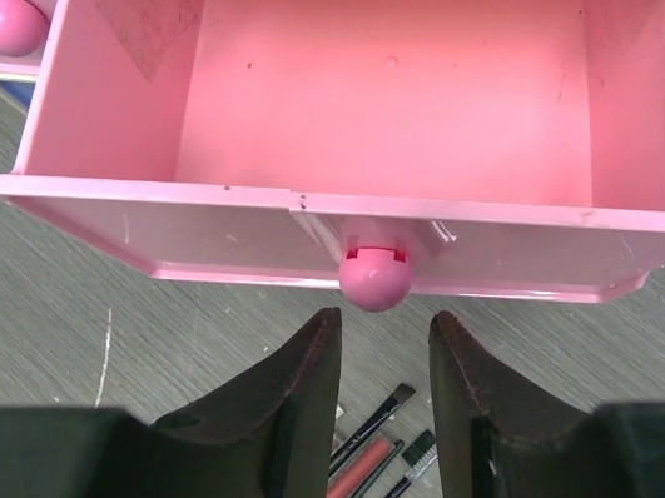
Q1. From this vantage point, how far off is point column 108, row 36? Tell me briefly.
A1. Point column 108, row 36 is at a depth of 154 mm.

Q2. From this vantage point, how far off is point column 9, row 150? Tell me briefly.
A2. Point column 9, row 150 appears at a camera distance of 390 mm.

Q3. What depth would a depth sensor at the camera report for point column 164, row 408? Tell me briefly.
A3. From where the picture was taken, point column 164, row 408 is about 335 mm away.

